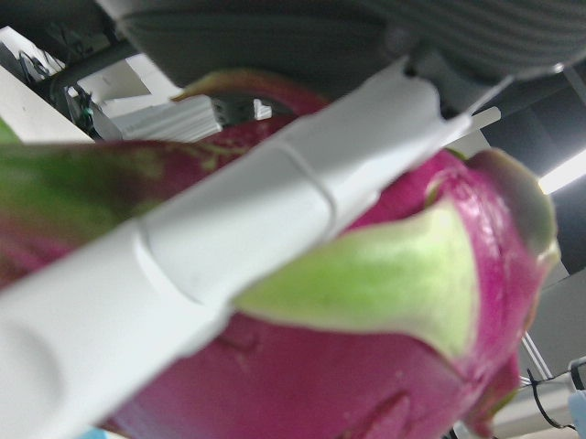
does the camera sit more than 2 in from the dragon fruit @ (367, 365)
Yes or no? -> Yes
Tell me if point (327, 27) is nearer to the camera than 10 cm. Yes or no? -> Yes
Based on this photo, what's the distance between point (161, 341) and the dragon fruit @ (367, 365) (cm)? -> Best guess: 4.0 cm.
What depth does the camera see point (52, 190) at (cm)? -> Looks like 7.6 cm.
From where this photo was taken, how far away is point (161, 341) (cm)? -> Roughly 5.8 cm.
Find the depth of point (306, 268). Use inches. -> 2.7 in from the camera.
